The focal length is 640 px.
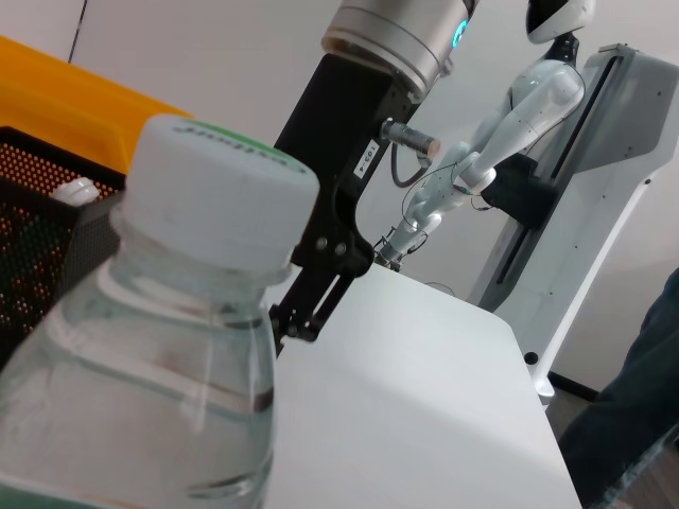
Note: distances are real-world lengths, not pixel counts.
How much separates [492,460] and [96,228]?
29.1 cm

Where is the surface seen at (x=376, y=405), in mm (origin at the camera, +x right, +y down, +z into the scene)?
(29, 99, 430)

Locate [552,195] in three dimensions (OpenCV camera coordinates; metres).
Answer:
(0.635, -0.177, 1.878)

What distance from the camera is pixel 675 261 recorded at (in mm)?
2553

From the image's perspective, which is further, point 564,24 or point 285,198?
point 564,24

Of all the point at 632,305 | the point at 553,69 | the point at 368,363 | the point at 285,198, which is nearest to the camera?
the point at 285,198

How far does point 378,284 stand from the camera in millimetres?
678

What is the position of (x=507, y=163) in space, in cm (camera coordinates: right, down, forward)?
(51.0, -27.1, 188.5)

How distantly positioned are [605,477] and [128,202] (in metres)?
1.415

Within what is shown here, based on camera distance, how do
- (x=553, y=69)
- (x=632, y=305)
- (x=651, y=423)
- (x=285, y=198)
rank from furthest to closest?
(x=632, y=305)
(x=553, y=69)
(x=651, y=423)
(x=285, y=198)

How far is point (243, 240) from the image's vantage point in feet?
0.339

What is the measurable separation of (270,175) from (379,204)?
2.269m

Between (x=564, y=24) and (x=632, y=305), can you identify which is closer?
(x=564, y=24)

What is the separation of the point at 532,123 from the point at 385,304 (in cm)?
128.5

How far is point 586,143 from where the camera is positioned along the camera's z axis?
72.19 inches

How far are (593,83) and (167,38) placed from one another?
56.87 inches

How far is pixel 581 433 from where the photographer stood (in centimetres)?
136.2

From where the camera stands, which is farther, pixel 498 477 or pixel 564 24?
pixel 564 24

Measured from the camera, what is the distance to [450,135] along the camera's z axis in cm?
252.1

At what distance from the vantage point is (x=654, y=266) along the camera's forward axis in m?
2.568

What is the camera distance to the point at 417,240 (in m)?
1.909

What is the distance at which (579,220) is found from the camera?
183.8 centimetres

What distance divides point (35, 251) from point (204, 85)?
1.840ft
